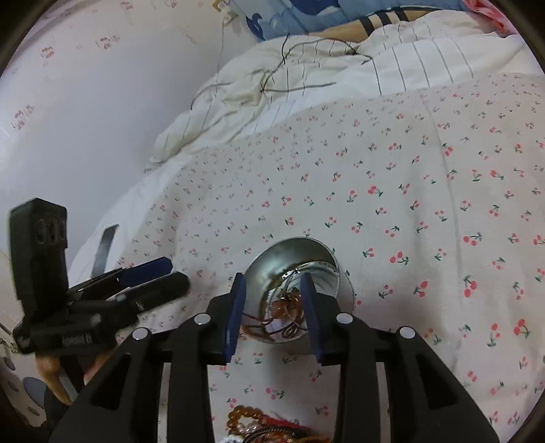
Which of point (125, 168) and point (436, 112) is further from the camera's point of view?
point (125, 168)

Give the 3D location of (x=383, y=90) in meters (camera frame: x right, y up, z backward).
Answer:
(0.219, 0.276, -0.307)

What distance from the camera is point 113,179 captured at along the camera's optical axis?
596 millimetres

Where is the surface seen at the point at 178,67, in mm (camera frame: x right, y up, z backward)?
(-440, 747, -683)

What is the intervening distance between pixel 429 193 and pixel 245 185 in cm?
30.7

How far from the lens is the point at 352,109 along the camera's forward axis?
32.3 cm

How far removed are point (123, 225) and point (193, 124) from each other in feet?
1.291

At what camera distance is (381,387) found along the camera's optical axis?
0.103 m

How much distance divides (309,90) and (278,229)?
421 millimetres

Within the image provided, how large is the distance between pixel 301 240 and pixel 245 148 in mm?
397

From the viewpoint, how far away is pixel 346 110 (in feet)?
1.082

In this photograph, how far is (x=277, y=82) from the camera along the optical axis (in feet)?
1.857

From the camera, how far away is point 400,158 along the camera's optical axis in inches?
8.36

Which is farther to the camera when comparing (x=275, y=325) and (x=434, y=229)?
(x=275, y=325)

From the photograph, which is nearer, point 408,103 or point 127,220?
point 408,103

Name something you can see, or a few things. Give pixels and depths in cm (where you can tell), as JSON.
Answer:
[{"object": "tin", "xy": [294, 289], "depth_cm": 19.7}, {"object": "jewelry", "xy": [283, 314], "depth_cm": 18.8}, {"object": "wall", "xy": [85, 102]}]

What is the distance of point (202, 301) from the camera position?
28.5 cm

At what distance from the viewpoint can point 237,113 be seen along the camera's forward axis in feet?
2.073
